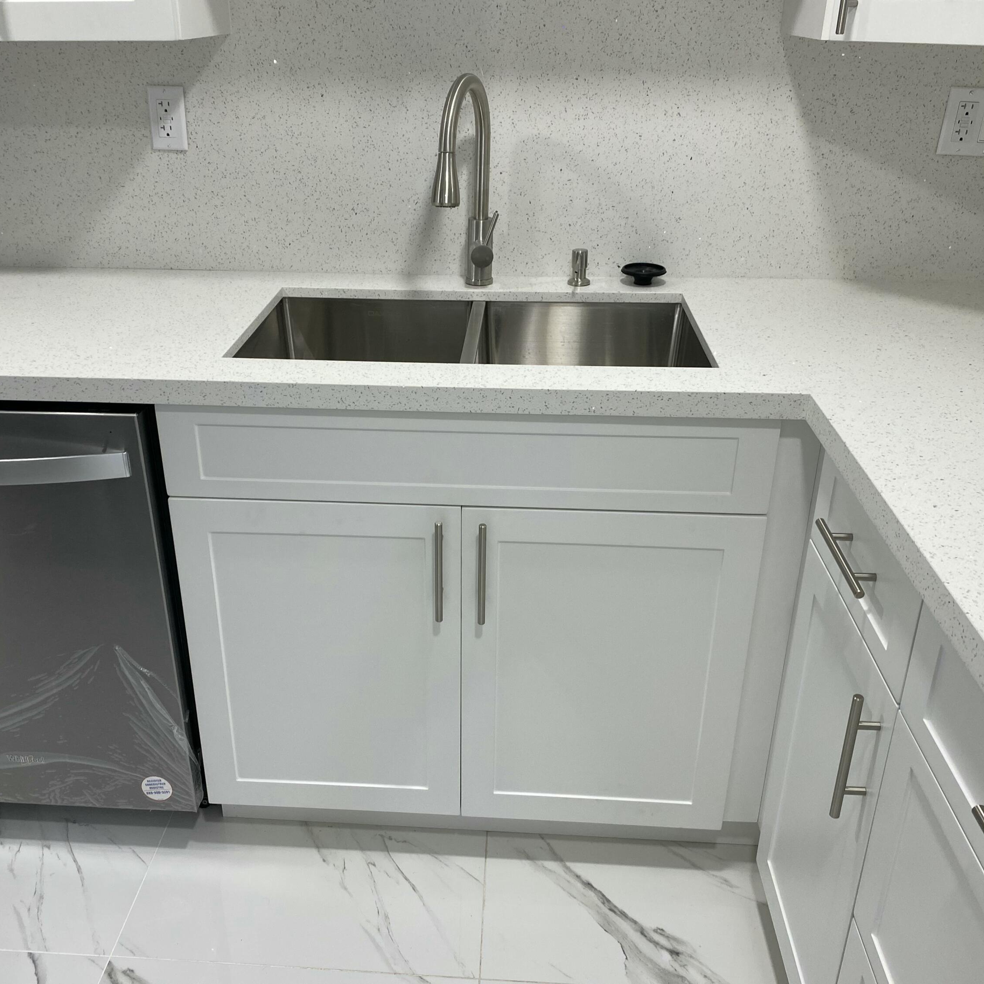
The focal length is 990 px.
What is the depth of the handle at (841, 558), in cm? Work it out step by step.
Endpoints: (820, 518), (863, 597)
Actual span ≈ 10.9 cm
Span in the image = √((863 − 820)² + (597 − 518)²) = 90 px
Distance from the camera = focal length × actual span / span in the image = 990 × 10.9 / 90 = 119.9 cm
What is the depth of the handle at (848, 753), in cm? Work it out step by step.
Endpoints: (859, 693), (834, 818)
Actual span ≈ 14.6 cm
Span in the image = √((859 − 834)² + (818 − 693)²) = 127 px
Distance from the camera = focal length × actual span / span in the image = 990 × 14.6 / 127 = 113.8 cm
